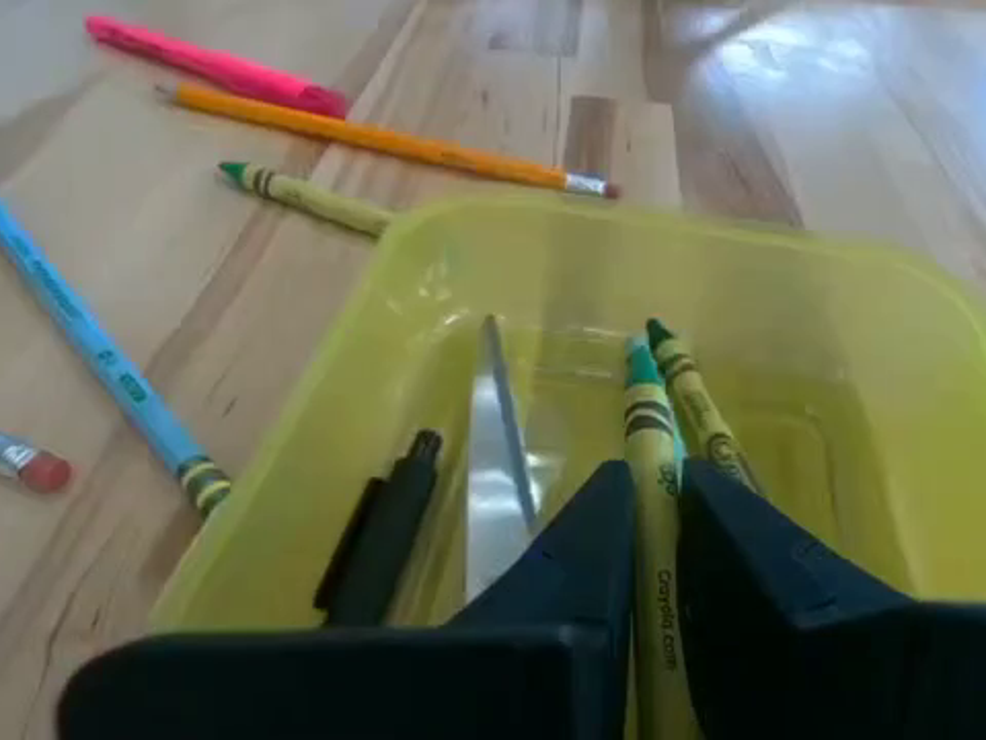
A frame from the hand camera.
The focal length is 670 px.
(1) If you ran a tape measure from the lens to each object, which of the orange pencil seen at (440, 153) or the green crayon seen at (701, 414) would give the larger reading?
Solution: the orange pencil
(2) Which side edge, right or left, could the green crayon reach with the shorter sideways trip?
Solution: right
(3) From the viewpoint of someone standing in front of the camera but facing toward the lens, on which side, right or left, does the green crayon sit relative to the orange pencil seen at (440, 153)?
Solution: left
(4) Suppose a cable pulls the orange pencil seen at (440, 153) and the green crayon toward the lens at the same speed. Does the orange pencil seen at (440, 153) arrive first?
Solution: no
